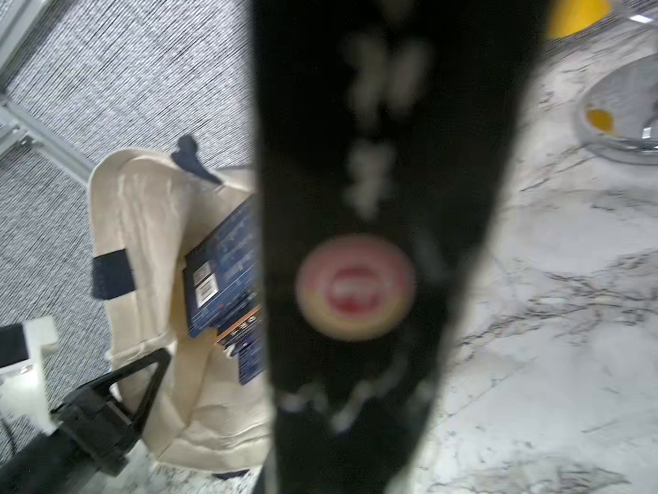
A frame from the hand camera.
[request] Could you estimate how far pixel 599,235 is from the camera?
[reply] Roughly 0.311 m from the viewpoint.
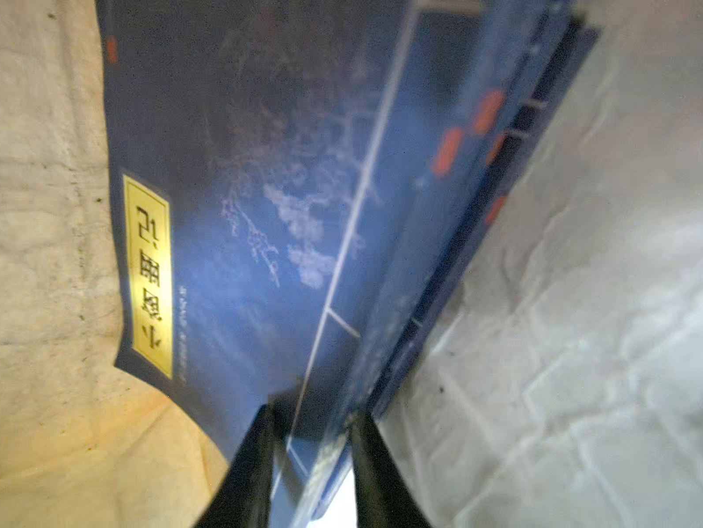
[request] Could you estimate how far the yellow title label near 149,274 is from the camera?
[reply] Roughly 0.114 m from the viewpoint.
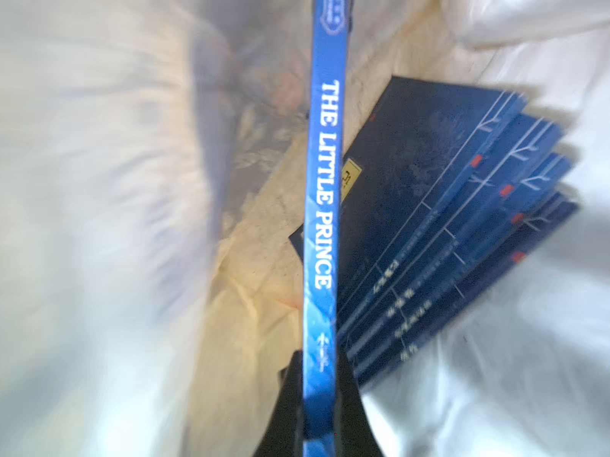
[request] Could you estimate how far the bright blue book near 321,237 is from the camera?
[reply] Roughly 0.071 m from the viewpoint.
